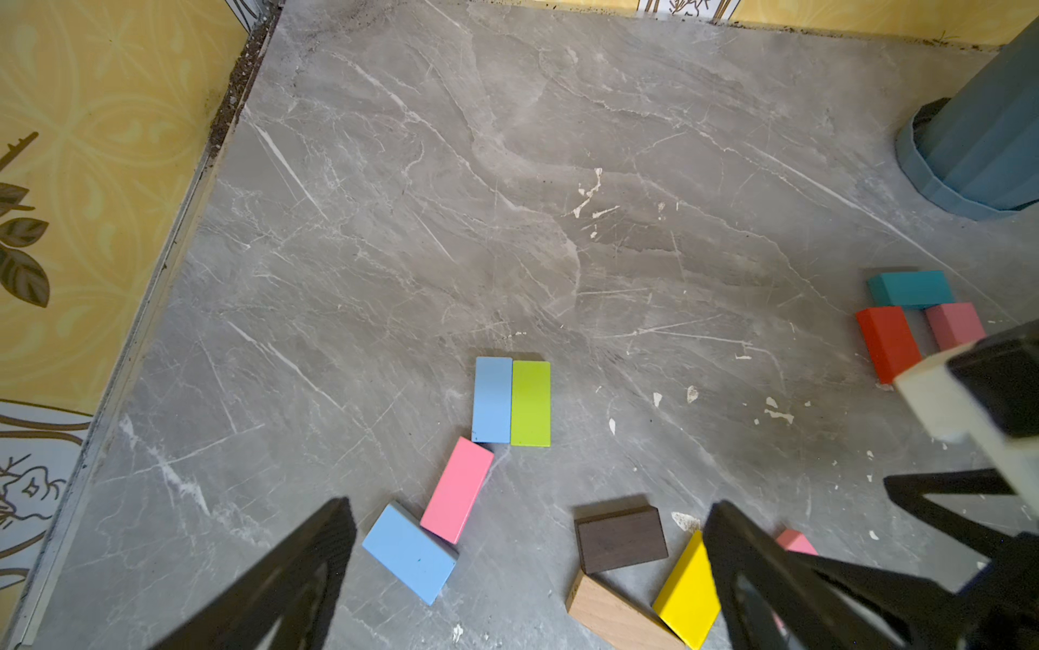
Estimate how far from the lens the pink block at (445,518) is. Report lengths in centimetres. ~25.2 cm
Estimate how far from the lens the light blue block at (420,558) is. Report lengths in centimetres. ~24.4 cm
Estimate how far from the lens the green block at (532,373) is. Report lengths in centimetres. ~28.5 cm
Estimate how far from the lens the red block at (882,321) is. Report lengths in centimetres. ~31.3 cm
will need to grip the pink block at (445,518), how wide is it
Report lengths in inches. ~1.1 in
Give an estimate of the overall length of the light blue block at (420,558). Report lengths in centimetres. ~5.9 cm
